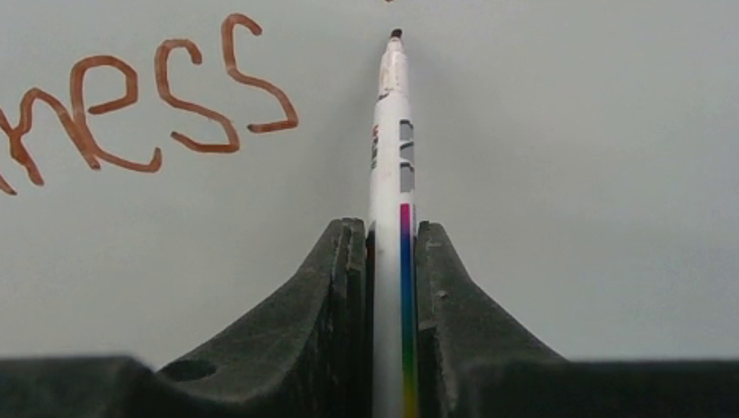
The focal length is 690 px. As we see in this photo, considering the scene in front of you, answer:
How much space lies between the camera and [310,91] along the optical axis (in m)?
0.211

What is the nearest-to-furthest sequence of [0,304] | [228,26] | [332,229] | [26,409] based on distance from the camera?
[26,409]
[332,229]
[228,26]
[0,304]

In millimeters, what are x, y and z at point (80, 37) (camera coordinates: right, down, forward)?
(-82, -49, 198)

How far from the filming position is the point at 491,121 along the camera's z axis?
0.220m

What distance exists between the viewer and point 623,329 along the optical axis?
0.276m

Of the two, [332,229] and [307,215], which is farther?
[307,215]

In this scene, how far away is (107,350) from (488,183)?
15.0cm

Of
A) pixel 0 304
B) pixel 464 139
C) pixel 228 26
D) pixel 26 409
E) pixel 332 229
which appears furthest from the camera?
pixel 0 304

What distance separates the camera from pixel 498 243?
0.247 meters

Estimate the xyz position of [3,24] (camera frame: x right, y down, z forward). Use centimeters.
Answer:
(-10.2, -5.2, 19.5)

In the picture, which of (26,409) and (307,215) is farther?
(307,215)

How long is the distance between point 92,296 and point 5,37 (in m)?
0.093

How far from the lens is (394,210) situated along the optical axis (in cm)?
14.4

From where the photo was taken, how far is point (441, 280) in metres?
0.108

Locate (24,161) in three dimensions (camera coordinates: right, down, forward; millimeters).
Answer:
(-105, -15, 217)

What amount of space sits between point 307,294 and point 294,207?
0.431ft

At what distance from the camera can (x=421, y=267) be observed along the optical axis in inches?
4.60

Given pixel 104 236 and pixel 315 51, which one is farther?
pixel 104 236

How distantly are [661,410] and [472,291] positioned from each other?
0.072 meters

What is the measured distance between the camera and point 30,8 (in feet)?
0.632

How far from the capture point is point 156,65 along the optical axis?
0.204m

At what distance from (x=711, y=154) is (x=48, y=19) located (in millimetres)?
216
